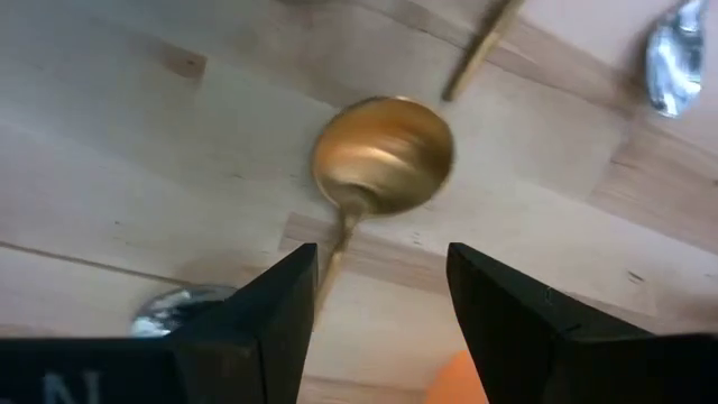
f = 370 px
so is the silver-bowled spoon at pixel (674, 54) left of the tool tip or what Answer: no
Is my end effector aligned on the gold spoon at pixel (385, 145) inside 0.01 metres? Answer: no
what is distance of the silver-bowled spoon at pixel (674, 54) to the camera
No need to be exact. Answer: I'd say 0.15 metres.
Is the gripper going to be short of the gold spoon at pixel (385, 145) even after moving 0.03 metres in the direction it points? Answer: yes
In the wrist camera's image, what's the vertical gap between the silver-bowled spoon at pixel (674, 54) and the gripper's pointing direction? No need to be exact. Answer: Go 0.06 metres up.
